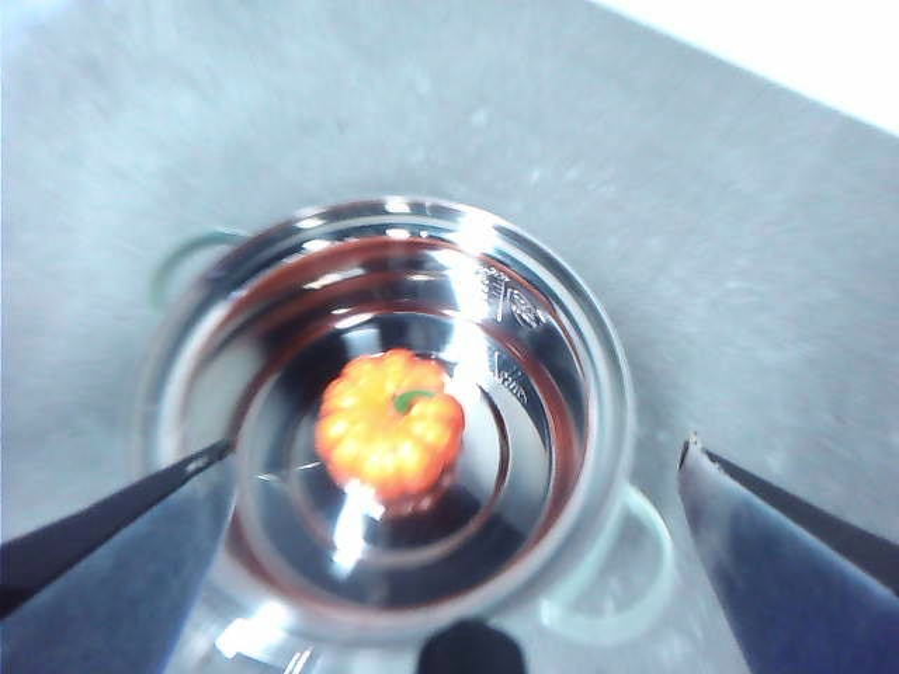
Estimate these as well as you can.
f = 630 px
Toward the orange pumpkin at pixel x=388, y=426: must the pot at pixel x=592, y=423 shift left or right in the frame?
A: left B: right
A

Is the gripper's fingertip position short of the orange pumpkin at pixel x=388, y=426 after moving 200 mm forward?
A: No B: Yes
A

